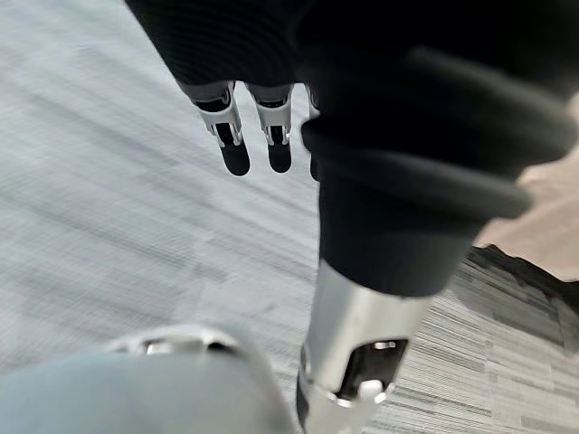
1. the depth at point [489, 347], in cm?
~94.6 cm.
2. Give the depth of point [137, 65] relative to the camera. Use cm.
~57.7 cm.
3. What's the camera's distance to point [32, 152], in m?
~0.453 m.
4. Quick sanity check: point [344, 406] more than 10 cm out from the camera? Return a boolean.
False
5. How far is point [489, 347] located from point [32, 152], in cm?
~132.7 cm.
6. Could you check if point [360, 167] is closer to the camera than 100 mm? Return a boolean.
True
